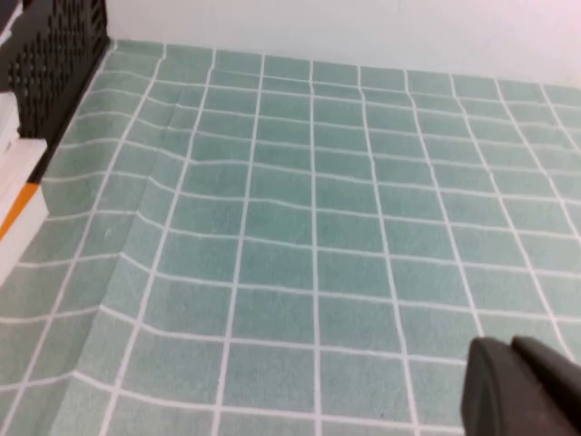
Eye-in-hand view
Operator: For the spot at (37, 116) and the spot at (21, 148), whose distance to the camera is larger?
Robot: The spot at (37, 116).
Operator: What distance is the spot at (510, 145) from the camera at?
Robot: ~0.444 m.
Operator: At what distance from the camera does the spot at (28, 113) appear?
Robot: ~0.321 m.
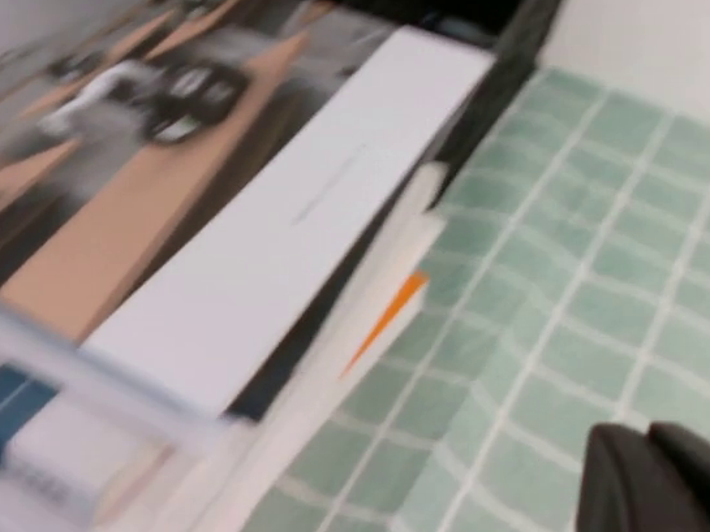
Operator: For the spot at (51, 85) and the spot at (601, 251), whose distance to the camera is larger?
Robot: The spot at (601, 251).
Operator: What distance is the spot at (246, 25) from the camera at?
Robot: ~0.345 m.
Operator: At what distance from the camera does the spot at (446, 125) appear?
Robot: ~0.321 m.
